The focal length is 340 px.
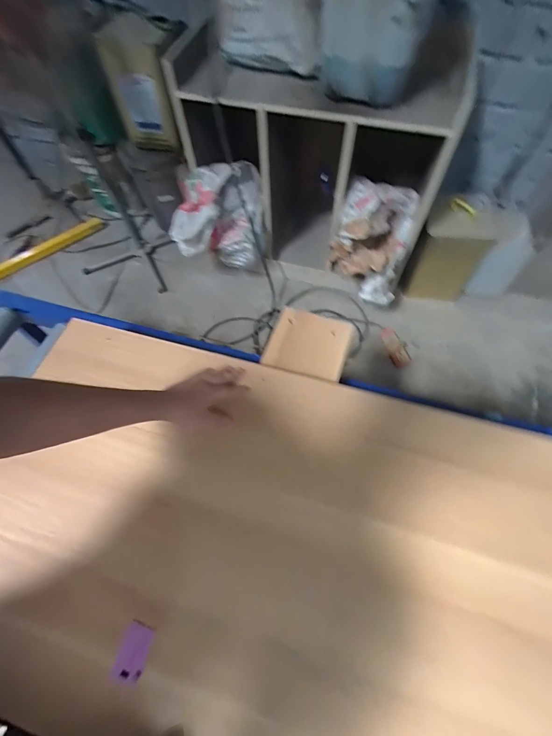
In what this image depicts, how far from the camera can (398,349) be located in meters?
1.394

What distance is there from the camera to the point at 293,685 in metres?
0.442

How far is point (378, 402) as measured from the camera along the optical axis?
0.576 m

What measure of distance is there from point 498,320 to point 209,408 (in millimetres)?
1389

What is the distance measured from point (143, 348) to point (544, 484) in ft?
2.349

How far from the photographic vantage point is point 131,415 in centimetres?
47.2

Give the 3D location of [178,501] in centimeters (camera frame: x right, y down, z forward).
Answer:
(-15.2, 20.9, 53.9)

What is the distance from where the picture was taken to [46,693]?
0.429 meters

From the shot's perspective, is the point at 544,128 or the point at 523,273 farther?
the point at 523,273

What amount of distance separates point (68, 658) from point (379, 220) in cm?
126.2

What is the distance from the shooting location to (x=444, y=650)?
44.5 centimetres

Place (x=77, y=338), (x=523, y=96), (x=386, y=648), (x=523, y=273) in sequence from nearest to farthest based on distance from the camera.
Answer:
(x=386, y=648) < (x=77, y=338) < (x=523, y=96) < (x=523, y=273)

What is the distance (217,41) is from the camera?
0.979 m

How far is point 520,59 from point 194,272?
1386 millimetres

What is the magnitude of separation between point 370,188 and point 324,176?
34.4cm

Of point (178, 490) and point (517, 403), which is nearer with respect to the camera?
point (178, 490)

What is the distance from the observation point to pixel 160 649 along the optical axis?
456 millimetres

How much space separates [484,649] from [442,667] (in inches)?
2.34

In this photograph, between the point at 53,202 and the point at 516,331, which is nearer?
the point at 516,331

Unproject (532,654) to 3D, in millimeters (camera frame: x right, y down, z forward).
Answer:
(325, 362, 437)

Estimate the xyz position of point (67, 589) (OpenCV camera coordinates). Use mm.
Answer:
(-291, 308, 480)

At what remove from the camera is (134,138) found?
1483mm

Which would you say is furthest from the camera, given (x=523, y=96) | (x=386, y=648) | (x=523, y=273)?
(x=523, y=273)
